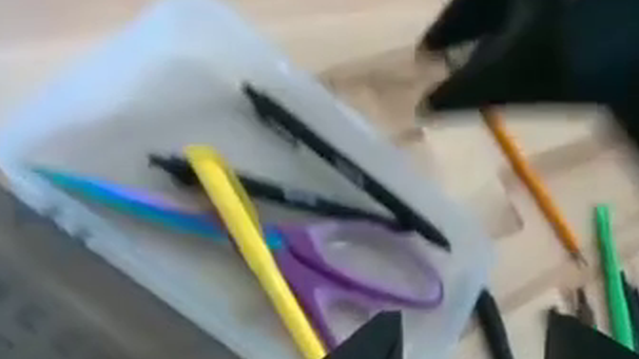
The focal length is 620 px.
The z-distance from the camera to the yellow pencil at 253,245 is 31.1 cm.
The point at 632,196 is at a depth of 50.4 cm.
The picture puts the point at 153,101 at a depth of 34.6 cm.
